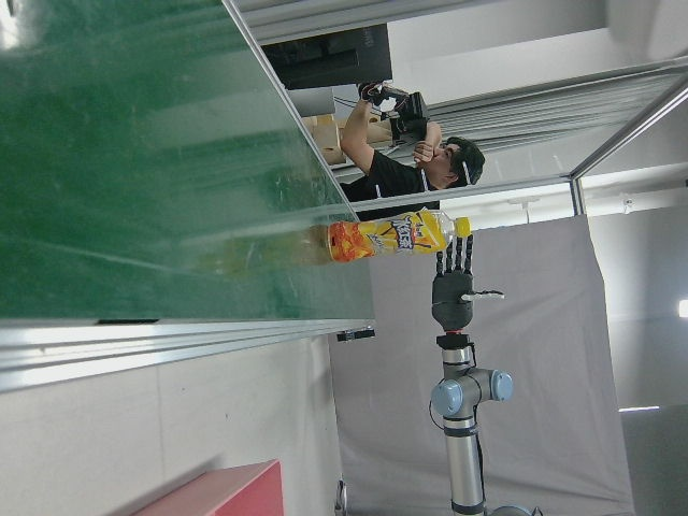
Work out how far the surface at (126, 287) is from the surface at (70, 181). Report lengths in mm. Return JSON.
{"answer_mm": 50}
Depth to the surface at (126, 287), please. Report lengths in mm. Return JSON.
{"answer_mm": 212}
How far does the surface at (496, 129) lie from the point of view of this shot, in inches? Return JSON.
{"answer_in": 114.6}
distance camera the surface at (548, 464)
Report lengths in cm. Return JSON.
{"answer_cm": 159.1}
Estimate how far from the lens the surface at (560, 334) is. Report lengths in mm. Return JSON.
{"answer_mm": 1630}
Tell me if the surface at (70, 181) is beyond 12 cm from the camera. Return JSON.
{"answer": true}
